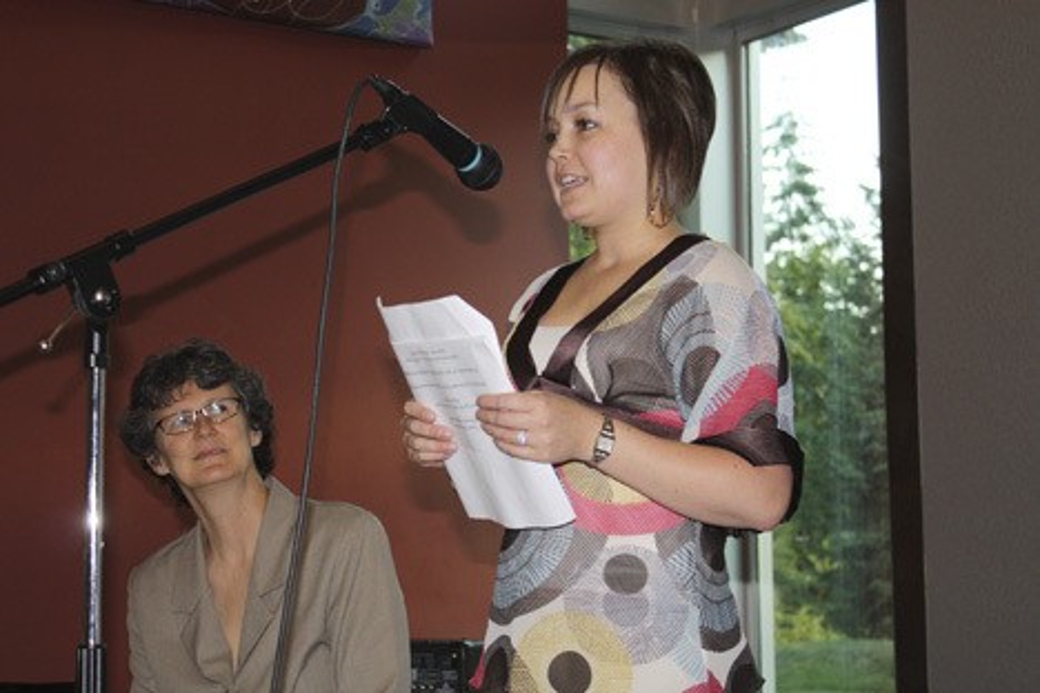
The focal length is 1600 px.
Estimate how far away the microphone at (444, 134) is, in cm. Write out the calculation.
Edge pixels: (371, 77), (496, 184)
Physical span parallel to the image plane ≈ 20.4 cm
Apparent span = √((496 − 371)² + (184 − 77)²) = 165 px
Distance = focal length × physical span ÷ apparent span = 1600 × 20.4 ÷ 165 = 197.8 cm
